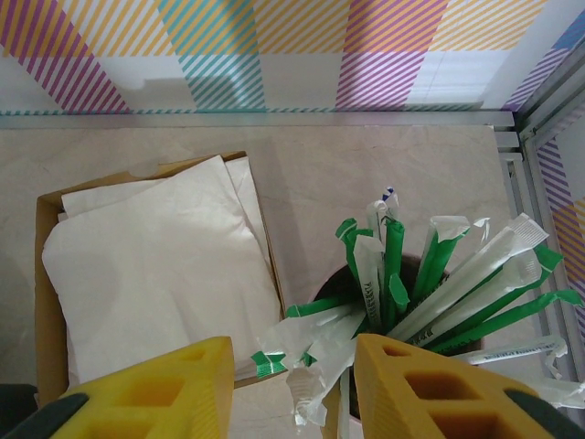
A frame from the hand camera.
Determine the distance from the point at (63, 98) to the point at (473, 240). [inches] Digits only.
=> 20.2
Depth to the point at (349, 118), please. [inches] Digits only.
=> 17.9
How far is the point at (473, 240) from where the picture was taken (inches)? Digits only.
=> 15.5
